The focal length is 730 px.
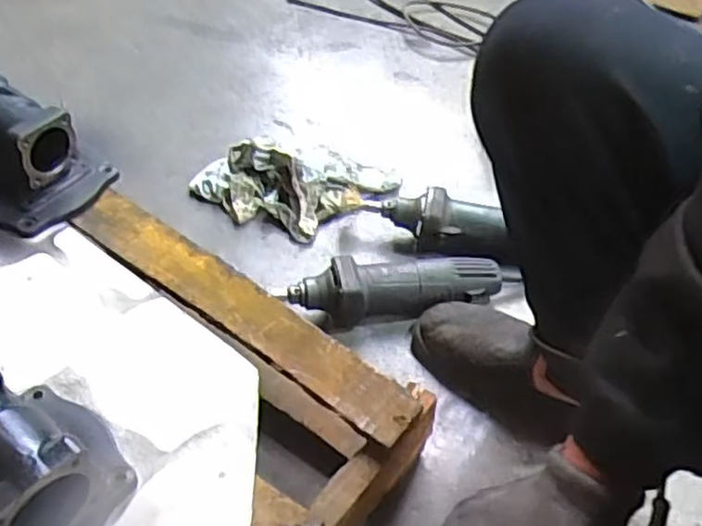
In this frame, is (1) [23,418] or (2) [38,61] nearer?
(1) [23,418]

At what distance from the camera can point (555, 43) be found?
1.417ft

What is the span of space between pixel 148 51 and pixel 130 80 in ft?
0.20

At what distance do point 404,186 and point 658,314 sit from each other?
653 millimetres

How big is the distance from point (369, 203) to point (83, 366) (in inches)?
16.85

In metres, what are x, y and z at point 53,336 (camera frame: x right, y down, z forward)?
(-0.275, 0.068, 0.674)

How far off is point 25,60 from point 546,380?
957mm

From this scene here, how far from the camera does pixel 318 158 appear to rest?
962mm

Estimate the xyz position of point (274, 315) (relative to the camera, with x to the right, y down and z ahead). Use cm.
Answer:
(-7.5, 5.1, 71.2)

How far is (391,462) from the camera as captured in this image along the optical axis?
2.134 feet

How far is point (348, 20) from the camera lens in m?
1.31

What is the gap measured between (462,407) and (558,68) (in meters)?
0.45

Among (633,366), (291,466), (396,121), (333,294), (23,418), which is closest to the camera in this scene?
(633,366)

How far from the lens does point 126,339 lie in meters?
0.68

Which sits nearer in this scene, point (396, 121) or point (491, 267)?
point (491, 267)

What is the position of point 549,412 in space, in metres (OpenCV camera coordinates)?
(0.199, 0.149, 0.729)

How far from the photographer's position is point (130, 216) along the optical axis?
799 millimetres

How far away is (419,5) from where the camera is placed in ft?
4.41

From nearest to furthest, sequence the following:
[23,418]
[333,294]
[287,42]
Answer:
[23,418] < [333,294] < [287,42]

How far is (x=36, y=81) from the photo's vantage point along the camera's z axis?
1148 millimetres

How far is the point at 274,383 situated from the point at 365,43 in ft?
2.44

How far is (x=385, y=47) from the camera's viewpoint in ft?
4.17

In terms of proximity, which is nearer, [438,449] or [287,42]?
[438,449]
